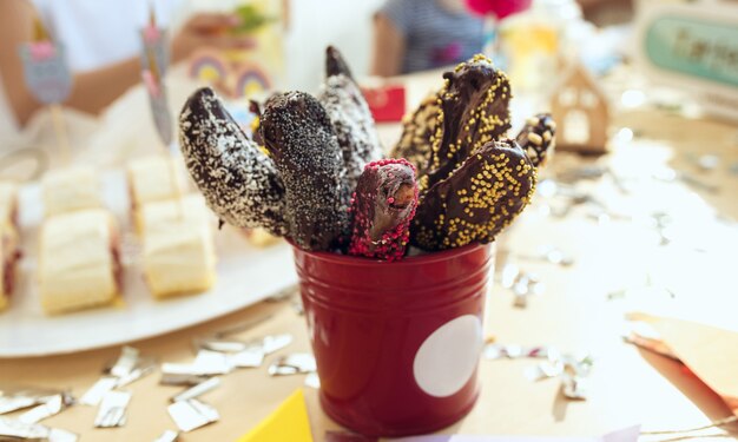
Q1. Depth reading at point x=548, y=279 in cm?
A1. Approx. 69.6 centimetres

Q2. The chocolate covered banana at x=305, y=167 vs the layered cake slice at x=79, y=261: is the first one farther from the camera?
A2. No

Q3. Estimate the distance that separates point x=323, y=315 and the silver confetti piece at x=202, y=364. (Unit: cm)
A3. Approx. 11.1 centimetres

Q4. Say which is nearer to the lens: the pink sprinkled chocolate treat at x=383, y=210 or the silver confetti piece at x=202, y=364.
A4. The pink sprinkled chocolate treat

